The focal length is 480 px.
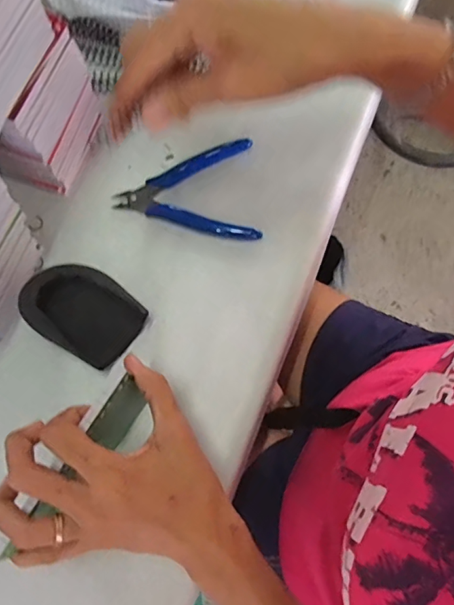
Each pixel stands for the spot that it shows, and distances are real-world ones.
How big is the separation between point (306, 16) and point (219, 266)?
0.200m

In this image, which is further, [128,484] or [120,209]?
[120,209]

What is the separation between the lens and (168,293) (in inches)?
15.67

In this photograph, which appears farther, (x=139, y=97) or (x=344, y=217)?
(x=344, y=217)

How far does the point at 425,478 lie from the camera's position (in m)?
0.250

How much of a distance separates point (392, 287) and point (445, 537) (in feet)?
3.396

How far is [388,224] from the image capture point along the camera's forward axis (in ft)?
4.125

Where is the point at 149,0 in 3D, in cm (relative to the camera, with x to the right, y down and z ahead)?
(-6.1, -23.8, 39.6)

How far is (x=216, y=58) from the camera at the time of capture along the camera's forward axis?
0.265 meters

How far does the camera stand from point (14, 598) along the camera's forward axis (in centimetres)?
33.5

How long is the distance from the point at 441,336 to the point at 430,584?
14.78 inches

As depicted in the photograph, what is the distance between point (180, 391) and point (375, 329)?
0.296 meters

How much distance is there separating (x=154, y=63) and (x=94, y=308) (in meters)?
0.173

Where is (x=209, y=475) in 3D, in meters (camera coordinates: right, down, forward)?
(-0.011, 0.112, 0.307)

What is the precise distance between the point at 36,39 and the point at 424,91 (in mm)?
239

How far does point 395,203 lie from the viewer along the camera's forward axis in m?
1.291

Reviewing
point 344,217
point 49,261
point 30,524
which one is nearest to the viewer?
point 30,524

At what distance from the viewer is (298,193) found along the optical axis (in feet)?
1.329

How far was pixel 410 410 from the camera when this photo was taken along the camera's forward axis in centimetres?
29.7

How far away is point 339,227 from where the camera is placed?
4.021 ft

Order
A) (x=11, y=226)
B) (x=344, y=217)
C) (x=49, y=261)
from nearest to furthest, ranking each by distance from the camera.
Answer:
(x=11, y=226) → (x=49, y=261) → (x=344, y=217)

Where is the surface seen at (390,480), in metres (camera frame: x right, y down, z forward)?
(0.093, 0.102, 0.270)

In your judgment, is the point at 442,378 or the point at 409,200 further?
the point at 409,200
